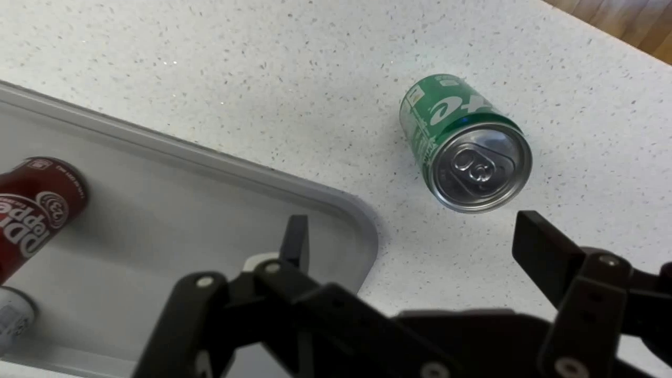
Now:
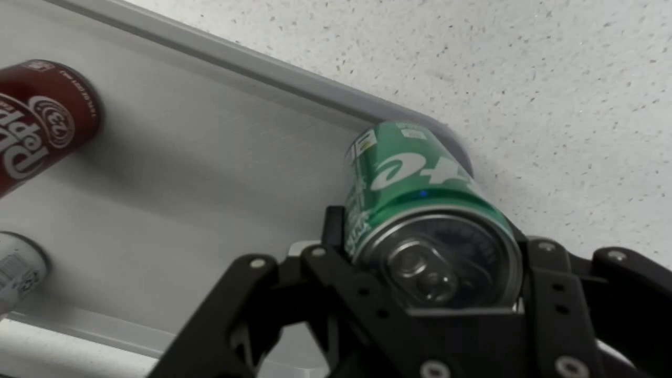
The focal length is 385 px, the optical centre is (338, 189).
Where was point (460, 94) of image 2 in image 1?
[364, 175]
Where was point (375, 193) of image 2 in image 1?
moved
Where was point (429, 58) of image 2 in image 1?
[339, 152]
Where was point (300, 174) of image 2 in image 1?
[248, 234]
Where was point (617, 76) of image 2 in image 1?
hidden
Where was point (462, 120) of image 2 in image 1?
[368, 193]
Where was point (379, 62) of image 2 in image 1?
[303, 155]
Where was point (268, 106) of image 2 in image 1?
[220, 186]
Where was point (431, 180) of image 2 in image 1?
moved
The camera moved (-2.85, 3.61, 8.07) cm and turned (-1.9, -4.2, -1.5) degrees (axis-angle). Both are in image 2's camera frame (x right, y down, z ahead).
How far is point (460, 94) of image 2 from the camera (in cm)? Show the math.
Match in image 1: (364, 175)
Lens distortion: small
Corrected for the turn = (364, 175) rotated by (1.9, 4.2, 1.5) degrees = (393, 163)
Disparity in y = 163 - 94 = 69 px
Pixels from centre = 163 - 189 = -26 px
Depth = (focal length * move down - pixels from centre * move ahead) / disparity = (385 * 3.61 - (-26) * 8.07) / 69 = (1389.85 - (-209.82)) / 69 = 1599.67 / 69 = 23.2 cm
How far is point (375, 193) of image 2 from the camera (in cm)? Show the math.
Match in image 1: it moved, so can't triangulate
Estimated depth ≈ 12.9 cm
